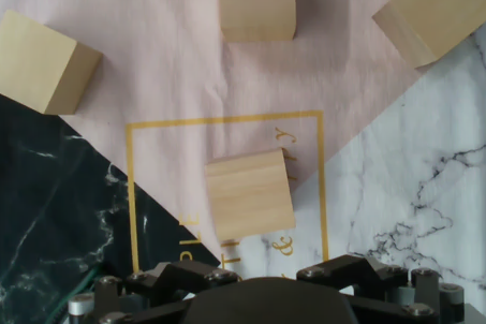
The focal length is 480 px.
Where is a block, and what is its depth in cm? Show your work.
Location: (38, 67)
Opposite edges: (20, 102), (55, 31)
Span in pixels = sqrt((55 - 20)^2 + (102 - 31)^2) = 79 px
Real span: about 5.9 cm
Depth = focal length * real span / span in pixels = 480 * 5.9 / 79 = 35.8 cm
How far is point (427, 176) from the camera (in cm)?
42.7
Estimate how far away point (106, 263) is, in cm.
42.1
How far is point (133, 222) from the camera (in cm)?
42.2
